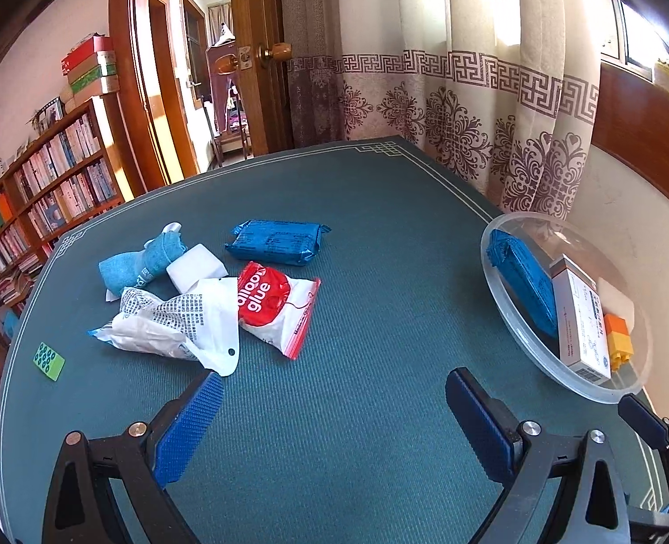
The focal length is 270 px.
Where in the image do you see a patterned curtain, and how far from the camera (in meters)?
(467,113), 0.294 meters

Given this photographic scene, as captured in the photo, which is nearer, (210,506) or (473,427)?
(473,427)

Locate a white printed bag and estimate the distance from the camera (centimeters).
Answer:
[175,326], 17.0 centimeters

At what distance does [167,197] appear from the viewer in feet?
1.273

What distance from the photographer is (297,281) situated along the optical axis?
0.664 ft

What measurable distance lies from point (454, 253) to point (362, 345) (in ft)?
0.460

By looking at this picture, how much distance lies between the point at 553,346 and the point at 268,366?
23.7cm

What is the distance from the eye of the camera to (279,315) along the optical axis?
0.183m

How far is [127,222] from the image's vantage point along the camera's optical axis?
352 millimetres

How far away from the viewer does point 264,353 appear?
18.8 centimetres

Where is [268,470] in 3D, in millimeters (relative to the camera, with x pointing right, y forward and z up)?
(-40, 128, -118)

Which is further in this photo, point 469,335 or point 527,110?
point 527,110

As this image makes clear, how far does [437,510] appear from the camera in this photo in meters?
0.103

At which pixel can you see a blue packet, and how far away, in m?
(275, 241), 0.244 m

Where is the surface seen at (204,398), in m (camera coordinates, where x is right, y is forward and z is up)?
(-0.051, 0.089, -0.048)

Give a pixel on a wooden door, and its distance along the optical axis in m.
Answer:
(255, 69), 0.446 m

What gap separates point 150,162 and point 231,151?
2.088 meters

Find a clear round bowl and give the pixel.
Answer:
(531, 342)

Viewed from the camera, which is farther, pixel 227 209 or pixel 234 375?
pixel 227 209

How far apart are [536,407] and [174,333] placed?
0.850 feet

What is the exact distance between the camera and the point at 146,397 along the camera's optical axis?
15.9 centimetres

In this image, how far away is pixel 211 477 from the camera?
0.399ft

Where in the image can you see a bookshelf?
(47, 193)
